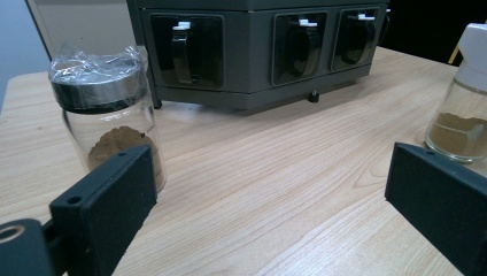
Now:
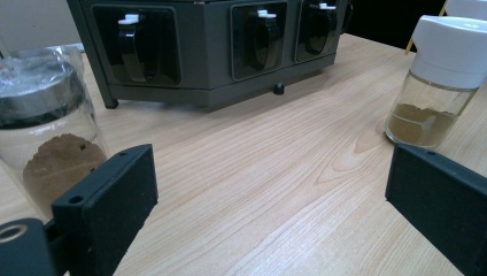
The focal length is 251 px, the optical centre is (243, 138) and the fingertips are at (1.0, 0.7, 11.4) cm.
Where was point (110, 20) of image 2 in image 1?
[166, 26]
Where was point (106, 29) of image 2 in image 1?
[160, 35]
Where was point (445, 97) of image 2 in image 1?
out of view
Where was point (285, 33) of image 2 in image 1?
[323, 43]
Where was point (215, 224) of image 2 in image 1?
[256, 218]
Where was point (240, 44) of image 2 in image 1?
[281, 51]
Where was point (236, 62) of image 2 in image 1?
[275, 68]
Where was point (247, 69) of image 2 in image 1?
[286, 75]
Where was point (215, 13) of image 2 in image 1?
[260, 21]
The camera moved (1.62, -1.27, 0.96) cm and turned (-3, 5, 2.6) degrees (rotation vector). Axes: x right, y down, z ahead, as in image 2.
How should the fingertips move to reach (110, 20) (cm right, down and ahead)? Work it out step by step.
Match in image 1: (166, 26)
Lens distortion: small
Corrected for the turn = (166, 26) rotated by (3, -5, -2.6) degrees = (133, 10)
Parallax in x = 133 - 110 = 23 px
Pixels from centre = 133 - 243 = -110 px
Depth = (focal length · move right - pixels from centre · move ahead) / parallax = (251 · 1.62 - (-110) · 0.96) / 23 = (406.62 - (-105.6)) / 23 = 512.22 / 23 = 22.3 cm
Right of the camera ≈ -12.0 cm
Down from the camera ≈ -10.6 cm
From the fingertips = (right, down, depth) - fingertips = (-12.0, -10.6, 22.3) - (1.0, 0.7, 11.4) = (-13.0, -11.3, 10.9) cm
If I closed now, would that point be between the fingertips? no
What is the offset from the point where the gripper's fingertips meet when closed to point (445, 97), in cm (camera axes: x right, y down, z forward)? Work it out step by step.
Match in image 1: out of view, so can't triangulate
Estimated depth ≈ 22.6 cm
Right of the camera ≈ 18.4 cm
Down from the camera ≈ -3.8 cm
From the fingertips = (right, down, depth) - fingertips = (18.4, -3.8, 22.6) - (1.0, 0.7, 11.4) = (17.4, -4.5, 11.2) cm
If I closed now, would that point be between the fingertips? no
